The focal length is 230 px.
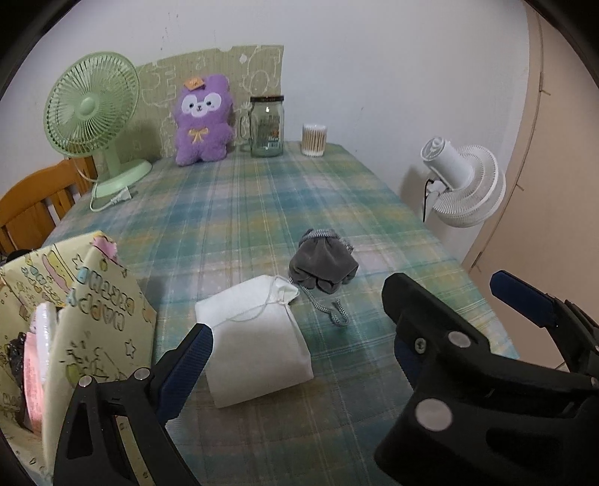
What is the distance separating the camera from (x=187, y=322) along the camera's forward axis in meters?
0.176

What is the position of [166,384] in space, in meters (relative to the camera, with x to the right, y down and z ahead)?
(-0.049, 0.044, 0.064)

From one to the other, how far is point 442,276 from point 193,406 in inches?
10.77

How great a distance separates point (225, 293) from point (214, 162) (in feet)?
1.281

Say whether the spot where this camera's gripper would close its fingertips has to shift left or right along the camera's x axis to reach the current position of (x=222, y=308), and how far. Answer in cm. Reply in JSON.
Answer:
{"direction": "left", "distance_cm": 5.9}

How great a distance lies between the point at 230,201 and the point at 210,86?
1.072ft

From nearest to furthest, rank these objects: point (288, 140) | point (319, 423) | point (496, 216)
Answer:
point (319, 423) → point (288, 140) → point (496, 216)

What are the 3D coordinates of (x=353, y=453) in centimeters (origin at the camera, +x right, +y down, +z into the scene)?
(3.4, 12.6, 11.0)

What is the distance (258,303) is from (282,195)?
0.720 ft

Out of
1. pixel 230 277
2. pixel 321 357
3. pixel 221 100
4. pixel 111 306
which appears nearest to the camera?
pixel 111 306

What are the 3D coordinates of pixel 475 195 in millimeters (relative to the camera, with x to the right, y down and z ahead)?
(474, -180, 480)

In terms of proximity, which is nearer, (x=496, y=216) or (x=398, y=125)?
(x=398, y=125)

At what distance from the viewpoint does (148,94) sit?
1.182 feet

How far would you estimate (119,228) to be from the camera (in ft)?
0.878

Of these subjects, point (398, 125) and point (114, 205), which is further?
point (398, 125)

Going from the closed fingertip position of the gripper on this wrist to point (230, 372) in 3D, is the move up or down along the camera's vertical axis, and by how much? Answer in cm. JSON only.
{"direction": "down", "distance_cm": 3.6}

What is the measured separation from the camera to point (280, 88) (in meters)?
0.452

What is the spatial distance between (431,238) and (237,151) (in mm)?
467

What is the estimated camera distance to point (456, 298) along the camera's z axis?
207mm

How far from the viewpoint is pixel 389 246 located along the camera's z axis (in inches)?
10.35

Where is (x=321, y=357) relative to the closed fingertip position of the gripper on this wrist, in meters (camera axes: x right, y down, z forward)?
(0.015, 0.038, 0.033)

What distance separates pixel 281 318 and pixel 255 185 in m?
0.274

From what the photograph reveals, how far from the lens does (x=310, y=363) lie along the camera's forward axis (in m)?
0.146

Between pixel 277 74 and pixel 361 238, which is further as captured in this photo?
pixel 277 74

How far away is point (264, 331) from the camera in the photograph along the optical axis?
0.145 meters

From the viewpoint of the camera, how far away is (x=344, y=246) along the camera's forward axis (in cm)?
20.7

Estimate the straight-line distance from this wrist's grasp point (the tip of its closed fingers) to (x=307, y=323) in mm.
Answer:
57
